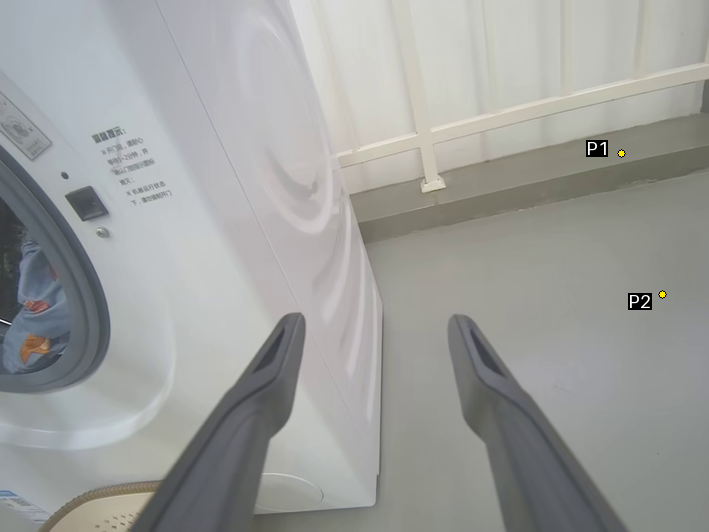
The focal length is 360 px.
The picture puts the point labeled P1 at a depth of 100.7cm.
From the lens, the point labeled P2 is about 63.0cm away.
